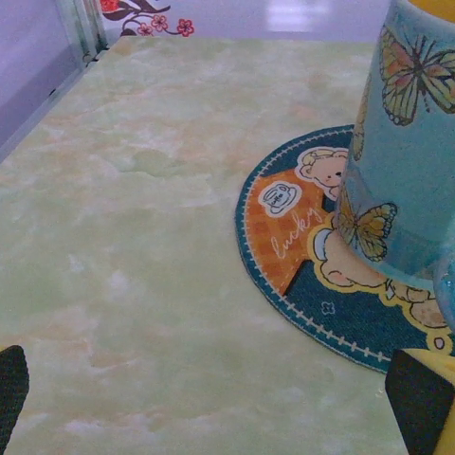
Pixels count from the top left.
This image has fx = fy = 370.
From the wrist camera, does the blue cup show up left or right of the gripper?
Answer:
Right.
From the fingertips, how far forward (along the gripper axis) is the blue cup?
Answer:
Roughly 5.9 cm.
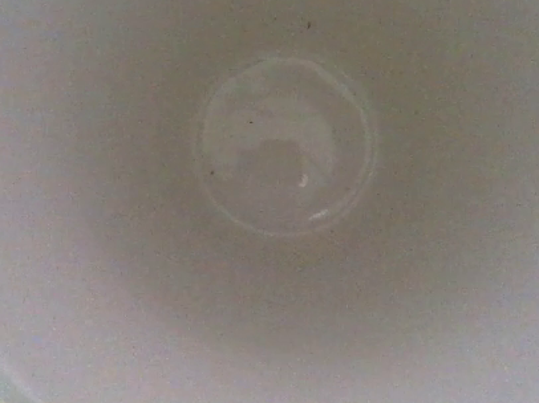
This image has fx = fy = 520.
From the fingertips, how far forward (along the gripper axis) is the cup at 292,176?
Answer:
Roughly 6.7 cm.
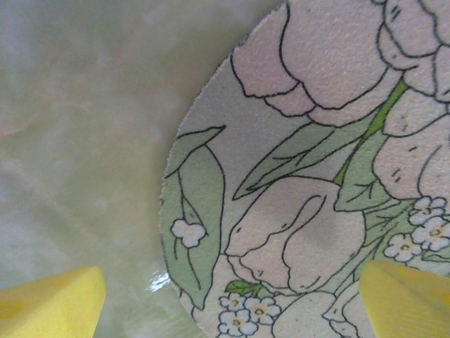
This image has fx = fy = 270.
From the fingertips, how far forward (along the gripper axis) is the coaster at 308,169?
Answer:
Roughly 1.2 cm.
